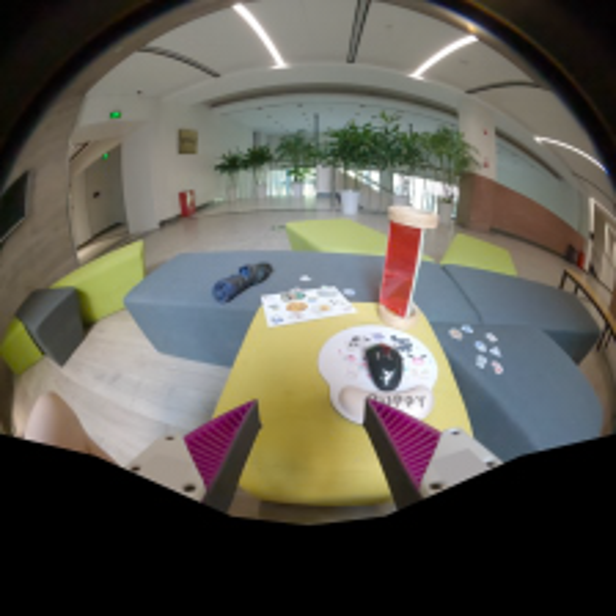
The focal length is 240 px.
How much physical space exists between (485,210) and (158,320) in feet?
17.773

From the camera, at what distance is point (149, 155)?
321.6 centimetres

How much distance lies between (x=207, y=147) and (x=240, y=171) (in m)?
1.252

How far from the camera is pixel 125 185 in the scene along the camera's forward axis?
351.6 cm

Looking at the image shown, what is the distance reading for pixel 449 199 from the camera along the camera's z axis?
3948 millimetres

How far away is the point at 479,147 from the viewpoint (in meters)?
2.763

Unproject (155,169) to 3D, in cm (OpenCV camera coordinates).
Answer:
(-312.6, -282.5, 351.1)

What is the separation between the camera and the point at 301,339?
491mm

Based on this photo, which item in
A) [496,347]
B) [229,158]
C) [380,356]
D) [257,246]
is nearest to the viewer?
[380,356]

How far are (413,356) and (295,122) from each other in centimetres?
712.8

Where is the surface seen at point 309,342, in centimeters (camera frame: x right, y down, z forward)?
(0.2, 7.0, 48.3)

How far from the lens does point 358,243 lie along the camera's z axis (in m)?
1.187

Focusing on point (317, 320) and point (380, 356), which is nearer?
point (380, 356)

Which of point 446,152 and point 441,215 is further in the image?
point 441,215

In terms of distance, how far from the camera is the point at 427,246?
272.1 cm

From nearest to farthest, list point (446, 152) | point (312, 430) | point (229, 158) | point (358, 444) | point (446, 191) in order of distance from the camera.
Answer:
point (358, 444)
point (312, 430)
point (446, 152)
point (446, 191)
point (229, 158)

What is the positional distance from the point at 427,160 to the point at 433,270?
12.355 ft

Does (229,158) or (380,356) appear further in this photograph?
(229,158)

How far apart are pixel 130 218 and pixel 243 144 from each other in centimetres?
387.6

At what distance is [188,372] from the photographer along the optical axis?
944mm

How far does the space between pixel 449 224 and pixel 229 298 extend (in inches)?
191.07

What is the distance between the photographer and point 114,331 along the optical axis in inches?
46.07

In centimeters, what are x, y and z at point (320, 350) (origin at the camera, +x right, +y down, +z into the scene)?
(2.3, 8.4, 46.2)
